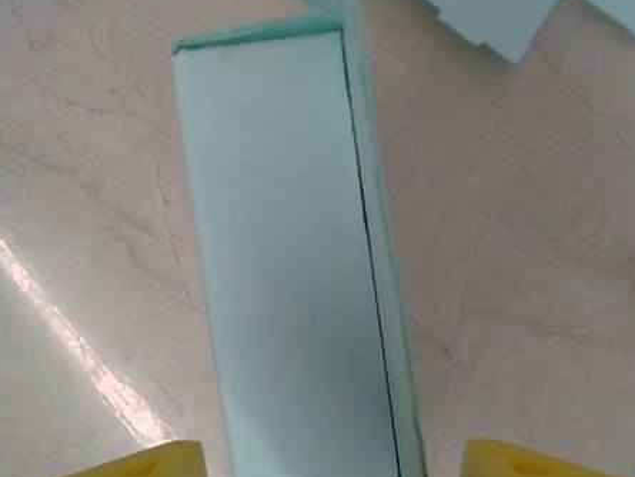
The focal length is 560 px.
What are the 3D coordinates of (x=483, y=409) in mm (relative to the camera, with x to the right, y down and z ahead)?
(69, 71, 229)

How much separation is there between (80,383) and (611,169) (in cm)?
23.6

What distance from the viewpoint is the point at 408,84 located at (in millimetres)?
229

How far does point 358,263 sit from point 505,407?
14.4 cm

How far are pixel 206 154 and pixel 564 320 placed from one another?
0.172m

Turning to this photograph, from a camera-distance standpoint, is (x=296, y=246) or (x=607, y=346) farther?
(x=607, y=346)

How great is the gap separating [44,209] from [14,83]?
0.173ft

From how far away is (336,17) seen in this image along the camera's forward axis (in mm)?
118

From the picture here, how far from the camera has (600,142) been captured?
22.7cm

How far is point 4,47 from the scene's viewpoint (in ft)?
0.760

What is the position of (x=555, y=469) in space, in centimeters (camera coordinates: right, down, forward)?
(3.3, 3.2, 7.6)

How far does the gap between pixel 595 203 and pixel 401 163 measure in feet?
0.266

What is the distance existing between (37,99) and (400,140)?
5.87 inches

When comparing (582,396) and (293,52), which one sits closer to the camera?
(293,52)

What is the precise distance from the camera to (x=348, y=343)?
0.120 meters

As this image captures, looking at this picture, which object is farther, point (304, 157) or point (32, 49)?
point (32, 49)

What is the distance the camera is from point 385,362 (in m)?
0.119

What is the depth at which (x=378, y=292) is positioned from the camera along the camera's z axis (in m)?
0.120

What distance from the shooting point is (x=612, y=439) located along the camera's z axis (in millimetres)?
228

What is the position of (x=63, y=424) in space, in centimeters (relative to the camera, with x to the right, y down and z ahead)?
(-10.7, 7.8, 23.3)

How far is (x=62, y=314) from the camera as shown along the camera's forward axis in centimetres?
23.2
